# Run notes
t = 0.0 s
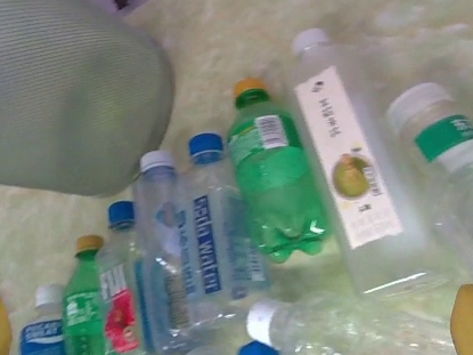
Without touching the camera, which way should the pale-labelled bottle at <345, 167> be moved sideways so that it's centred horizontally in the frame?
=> Left.
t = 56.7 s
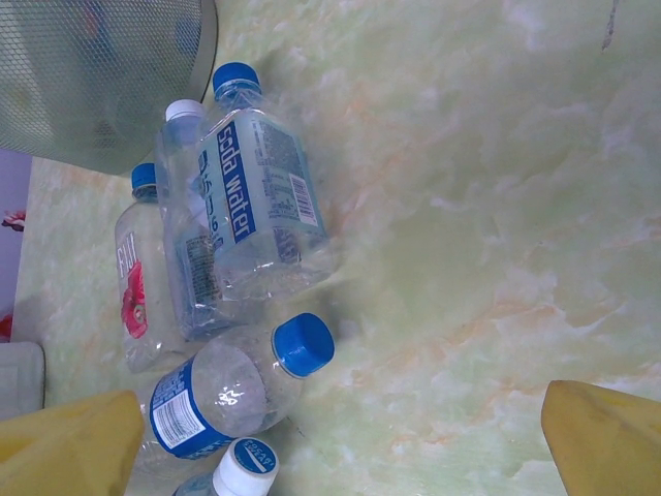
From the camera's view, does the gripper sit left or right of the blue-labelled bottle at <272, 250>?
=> Right.
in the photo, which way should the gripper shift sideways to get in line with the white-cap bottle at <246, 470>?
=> Left.
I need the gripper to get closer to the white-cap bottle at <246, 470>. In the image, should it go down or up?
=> Down.
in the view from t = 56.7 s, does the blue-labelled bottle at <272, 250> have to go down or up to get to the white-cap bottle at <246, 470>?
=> Down.
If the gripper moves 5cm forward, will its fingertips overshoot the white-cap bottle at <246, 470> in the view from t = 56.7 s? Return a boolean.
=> False
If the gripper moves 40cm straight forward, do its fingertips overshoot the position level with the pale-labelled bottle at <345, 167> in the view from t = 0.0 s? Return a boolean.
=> True
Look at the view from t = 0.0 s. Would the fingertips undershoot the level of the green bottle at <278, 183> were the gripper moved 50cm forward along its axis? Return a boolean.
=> False
